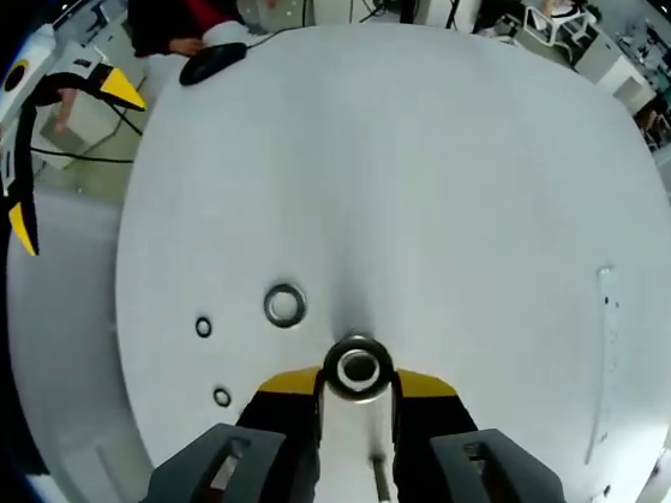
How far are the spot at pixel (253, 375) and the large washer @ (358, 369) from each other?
11 centimeters.
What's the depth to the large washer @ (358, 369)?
12 centimeters.
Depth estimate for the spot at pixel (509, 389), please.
17 centimeters.
